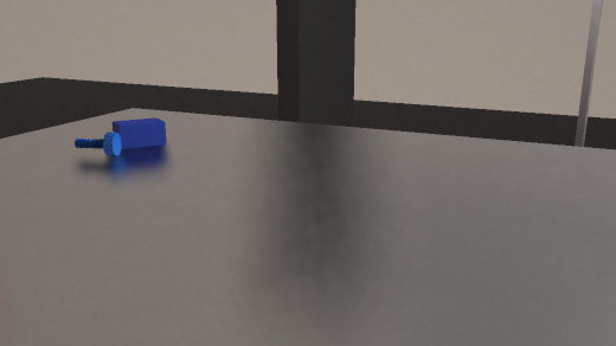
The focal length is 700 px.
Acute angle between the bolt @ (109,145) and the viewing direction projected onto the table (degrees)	82°
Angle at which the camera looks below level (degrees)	14°
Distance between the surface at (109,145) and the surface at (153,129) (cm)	7.8 cm
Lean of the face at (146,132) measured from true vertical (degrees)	0°
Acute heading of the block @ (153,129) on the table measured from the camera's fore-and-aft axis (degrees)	60°
